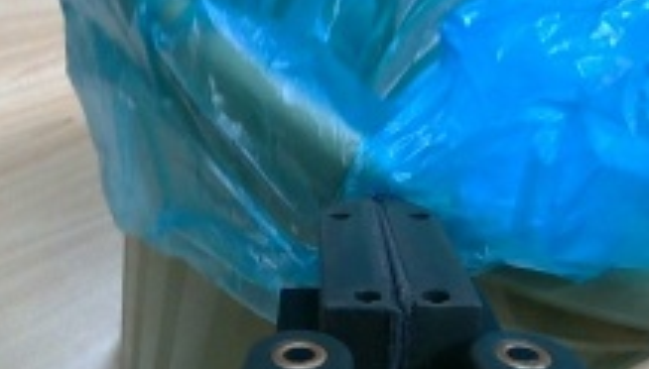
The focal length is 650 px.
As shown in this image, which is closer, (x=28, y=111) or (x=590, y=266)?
(x=590, y=266)

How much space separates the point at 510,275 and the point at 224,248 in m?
0.059

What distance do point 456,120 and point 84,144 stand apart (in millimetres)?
291

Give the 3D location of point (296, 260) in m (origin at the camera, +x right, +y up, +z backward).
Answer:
(-0.005, -0.015, -0.125)

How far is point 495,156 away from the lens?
12.6 centimetres

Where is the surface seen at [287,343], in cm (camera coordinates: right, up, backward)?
(-0.4, -1.8, -7.2)

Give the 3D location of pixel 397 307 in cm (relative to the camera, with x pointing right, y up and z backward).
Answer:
(0.9, -1.5, -7.8)

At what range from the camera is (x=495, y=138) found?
13.2cm

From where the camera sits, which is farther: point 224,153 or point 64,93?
point 64,93

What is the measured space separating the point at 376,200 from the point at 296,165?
0.057 ft

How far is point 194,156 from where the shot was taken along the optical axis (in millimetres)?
143

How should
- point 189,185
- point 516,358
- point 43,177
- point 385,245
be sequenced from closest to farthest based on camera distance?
point 516,358, point 385,245, point 189,185, point 43,177

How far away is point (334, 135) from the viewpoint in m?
0.116

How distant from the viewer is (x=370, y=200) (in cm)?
11.1

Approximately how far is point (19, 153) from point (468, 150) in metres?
0.299

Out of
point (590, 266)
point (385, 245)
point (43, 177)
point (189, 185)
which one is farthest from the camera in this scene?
point (43, 177)

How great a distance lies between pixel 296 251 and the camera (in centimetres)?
12.5

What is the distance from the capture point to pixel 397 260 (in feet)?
0.292

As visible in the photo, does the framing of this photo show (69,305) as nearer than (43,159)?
Yes

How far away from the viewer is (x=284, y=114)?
117 mm

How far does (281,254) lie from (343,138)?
0.089ft

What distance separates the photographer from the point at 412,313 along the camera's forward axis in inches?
3.07

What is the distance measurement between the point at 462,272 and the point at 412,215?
0.019m
